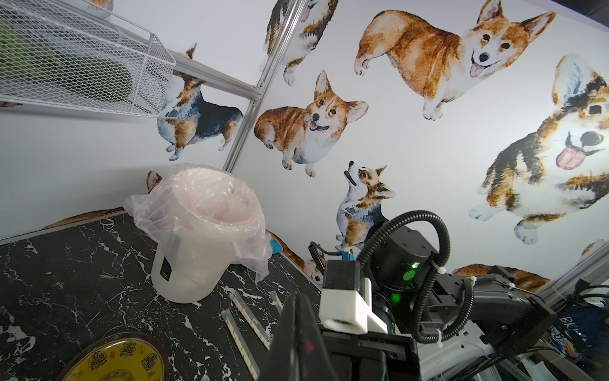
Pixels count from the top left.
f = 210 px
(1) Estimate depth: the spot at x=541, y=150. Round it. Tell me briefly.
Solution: It's roughly 21 inches from the lens.
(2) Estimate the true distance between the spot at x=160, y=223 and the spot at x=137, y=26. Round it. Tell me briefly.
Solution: I'd say 13 inches.
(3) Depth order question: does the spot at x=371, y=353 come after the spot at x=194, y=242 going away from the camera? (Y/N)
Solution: N
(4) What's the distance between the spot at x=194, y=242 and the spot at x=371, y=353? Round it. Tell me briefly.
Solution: It comes to 15 inches.
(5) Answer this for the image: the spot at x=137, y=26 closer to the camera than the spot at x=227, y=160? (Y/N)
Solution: Y
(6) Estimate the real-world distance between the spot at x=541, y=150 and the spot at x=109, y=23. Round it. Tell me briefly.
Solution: Close to 38 inches.
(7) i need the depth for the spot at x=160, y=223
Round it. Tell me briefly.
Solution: Around 15 inches.
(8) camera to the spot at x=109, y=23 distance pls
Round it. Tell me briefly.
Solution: I'd say 15 inches.
